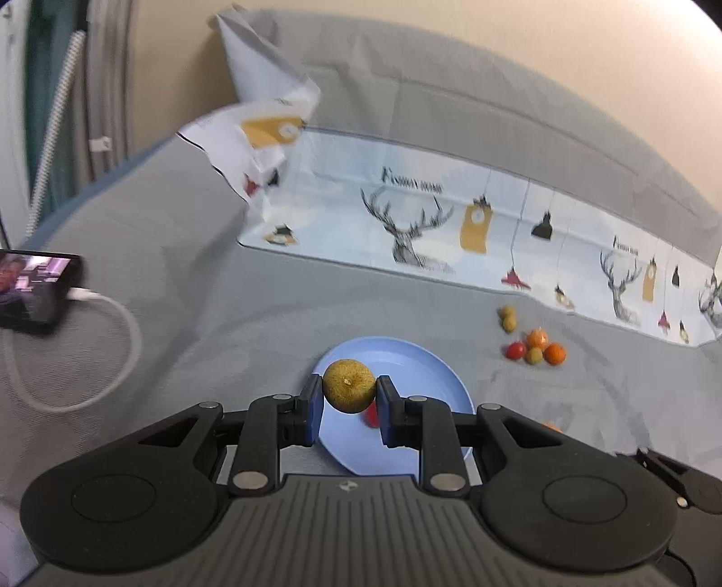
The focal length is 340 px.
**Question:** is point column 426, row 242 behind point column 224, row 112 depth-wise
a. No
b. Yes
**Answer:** b

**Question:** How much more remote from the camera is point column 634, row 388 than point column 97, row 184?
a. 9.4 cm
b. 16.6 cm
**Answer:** b

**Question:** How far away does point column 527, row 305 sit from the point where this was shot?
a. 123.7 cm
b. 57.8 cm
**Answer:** b

